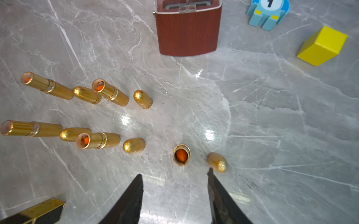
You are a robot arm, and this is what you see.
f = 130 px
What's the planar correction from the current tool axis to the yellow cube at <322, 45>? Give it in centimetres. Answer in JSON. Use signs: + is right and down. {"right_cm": 18.7, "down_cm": -8.4}
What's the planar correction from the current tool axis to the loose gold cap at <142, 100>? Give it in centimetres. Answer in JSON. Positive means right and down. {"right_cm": -4.5, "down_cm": -2.4}
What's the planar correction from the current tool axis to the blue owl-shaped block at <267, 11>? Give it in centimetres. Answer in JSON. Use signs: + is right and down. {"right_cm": 13.8, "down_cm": -12.7}
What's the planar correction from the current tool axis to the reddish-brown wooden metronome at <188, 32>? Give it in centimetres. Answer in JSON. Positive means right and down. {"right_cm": 1.6, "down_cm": -9.9}
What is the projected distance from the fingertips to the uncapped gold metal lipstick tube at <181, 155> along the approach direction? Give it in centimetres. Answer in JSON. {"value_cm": 3.0}
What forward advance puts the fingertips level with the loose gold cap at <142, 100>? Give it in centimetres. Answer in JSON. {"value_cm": 9.2}
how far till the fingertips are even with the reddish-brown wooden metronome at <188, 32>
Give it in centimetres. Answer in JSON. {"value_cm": 14.1}
